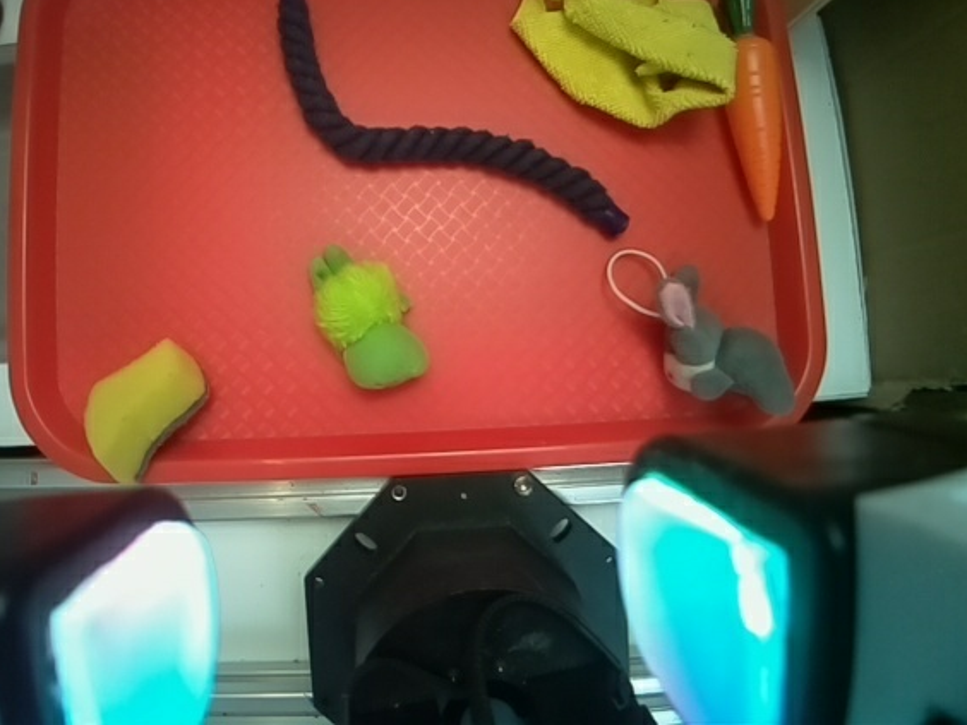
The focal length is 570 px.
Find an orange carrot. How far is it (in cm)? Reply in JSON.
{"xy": [755, 108], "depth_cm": 28.7}
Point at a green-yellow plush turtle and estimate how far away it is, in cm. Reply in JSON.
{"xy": [366, 319], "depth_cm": 26.5}
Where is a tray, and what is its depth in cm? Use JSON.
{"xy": [160, 108], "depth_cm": 29.7}
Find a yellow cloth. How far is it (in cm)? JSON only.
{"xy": [623, 48], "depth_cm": 28.4}
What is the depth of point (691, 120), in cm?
30.5
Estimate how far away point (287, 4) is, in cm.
29.1
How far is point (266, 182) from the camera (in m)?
0.296
